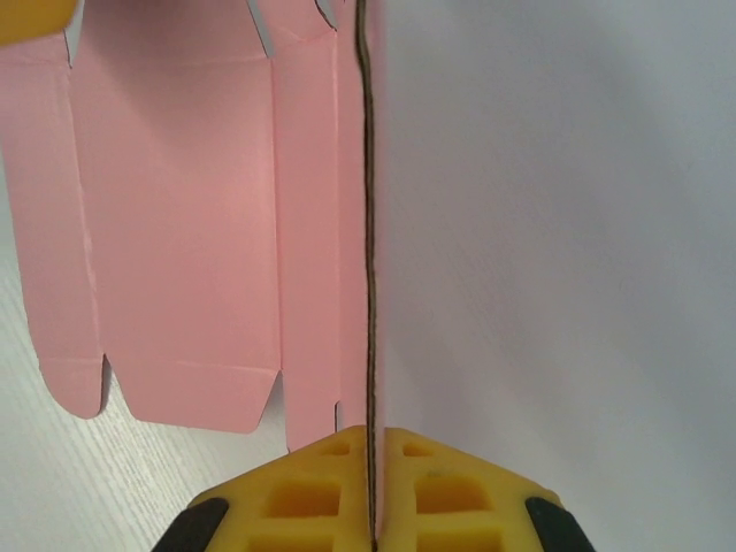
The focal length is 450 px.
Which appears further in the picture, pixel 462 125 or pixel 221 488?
pixel 462 125

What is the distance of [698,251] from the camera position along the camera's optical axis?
269 millimetres

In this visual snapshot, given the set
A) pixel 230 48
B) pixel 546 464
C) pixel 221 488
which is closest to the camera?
pixel 221 488

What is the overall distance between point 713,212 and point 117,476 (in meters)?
0.373

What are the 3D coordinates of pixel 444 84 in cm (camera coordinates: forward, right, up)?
(27.0, 4.5, 11.5)

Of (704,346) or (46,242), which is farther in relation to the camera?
(704,346)

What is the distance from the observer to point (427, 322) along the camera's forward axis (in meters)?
0.256

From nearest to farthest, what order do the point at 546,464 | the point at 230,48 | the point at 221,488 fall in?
the point at 221,488 < the point at 230,48 < the point at 546,464

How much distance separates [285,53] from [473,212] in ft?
0.434

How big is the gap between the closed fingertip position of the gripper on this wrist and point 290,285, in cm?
13.3

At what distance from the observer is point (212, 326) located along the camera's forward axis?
22.2 centimetres

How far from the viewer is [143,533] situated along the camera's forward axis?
9.11 inches

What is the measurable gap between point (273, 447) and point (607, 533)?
19.3 cm

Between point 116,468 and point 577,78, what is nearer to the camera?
point 116,468

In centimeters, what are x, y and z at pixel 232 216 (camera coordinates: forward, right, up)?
(21.8, -6.7, 2.8)

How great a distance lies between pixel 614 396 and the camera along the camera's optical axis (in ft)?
0.847

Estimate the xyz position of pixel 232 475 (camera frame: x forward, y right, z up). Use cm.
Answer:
(24.0, -7.4, -10.8)

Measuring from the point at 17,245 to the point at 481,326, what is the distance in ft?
0.825

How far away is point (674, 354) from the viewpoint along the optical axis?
0.860 ft

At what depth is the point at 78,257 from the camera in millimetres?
227

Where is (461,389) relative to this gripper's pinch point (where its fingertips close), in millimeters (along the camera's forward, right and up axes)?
(160, 51, -29)

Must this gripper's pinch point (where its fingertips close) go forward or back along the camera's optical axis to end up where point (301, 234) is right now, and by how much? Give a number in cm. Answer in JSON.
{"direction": "forward", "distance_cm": 12.0}

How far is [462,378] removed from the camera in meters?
0.255

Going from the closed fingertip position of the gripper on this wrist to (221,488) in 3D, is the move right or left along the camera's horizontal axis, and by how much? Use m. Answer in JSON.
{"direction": "left", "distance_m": 0.023}

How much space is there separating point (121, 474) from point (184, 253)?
0.122 metres

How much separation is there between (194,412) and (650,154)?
0.991 ft

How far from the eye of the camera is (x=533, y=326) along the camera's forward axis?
10.22 inches
